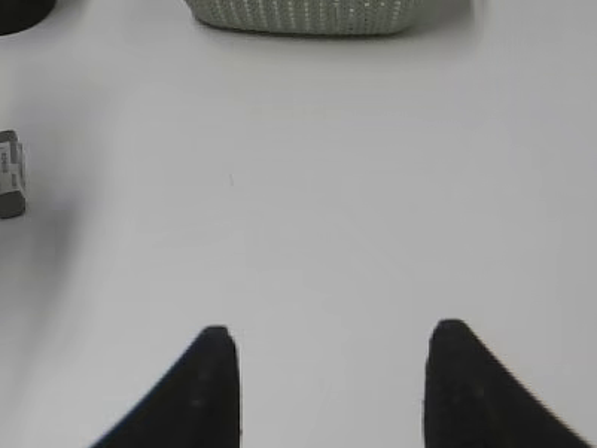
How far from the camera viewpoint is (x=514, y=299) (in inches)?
14.73

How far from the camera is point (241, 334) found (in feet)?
1.214

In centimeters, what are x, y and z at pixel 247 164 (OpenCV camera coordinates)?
(-3.0, -3.6, 44.2)

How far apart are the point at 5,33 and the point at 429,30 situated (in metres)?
0.296

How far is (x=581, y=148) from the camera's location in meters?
0.438

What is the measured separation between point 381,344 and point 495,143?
6.24 inches

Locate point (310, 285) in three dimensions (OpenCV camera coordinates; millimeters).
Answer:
(6, 32, 386)

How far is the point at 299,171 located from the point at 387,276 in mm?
90

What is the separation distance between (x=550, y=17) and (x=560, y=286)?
23.4 cm

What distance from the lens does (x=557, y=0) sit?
530mm

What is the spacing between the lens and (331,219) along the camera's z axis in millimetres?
413

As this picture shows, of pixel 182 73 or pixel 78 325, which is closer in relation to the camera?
pixel 78 325

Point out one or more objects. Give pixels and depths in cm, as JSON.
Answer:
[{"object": "eraser", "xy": [8, 171], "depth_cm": 43.2}]

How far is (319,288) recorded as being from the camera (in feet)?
1.262

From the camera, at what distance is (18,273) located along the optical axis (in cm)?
40.0

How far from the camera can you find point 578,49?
0.494m

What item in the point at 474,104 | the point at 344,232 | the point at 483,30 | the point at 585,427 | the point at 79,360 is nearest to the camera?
the point at 585,427

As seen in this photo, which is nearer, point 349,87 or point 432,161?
point 432,161
